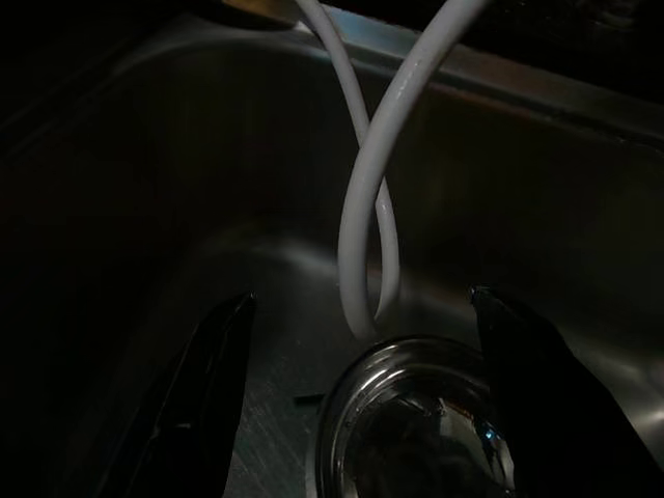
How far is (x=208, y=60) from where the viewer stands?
0.235 meters

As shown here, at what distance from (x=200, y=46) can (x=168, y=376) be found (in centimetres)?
20.9

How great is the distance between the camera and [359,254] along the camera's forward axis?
13.2 centimetres

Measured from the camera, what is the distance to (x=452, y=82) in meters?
0.224

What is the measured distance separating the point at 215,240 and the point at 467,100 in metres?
0.202

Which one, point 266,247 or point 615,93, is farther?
point 266,247

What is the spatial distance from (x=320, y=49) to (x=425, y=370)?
0.223m

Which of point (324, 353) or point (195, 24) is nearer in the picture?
point (195, 24)

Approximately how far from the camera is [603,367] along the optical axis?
0.308 m

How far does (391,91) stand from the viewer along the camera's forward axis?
12.6cm

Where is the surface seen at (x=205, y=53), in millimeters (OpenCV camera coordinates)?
(-70, -106, 233)

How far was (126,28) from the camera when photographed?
0.743 feet

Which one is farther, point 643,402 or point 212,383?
point 643,402

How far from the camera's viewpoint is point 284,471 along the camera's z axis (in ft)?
0.907

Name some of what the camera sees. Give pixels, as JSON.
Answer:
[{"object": "glass bowl", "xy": [415, 425]}]

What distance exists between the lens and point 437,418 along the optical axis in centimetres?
29.9

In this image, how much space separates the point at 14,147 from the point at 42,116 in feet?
0.070

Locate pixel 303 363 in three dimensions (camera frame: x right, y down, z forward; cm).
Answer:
(-2.2, 9.0, 31.7)
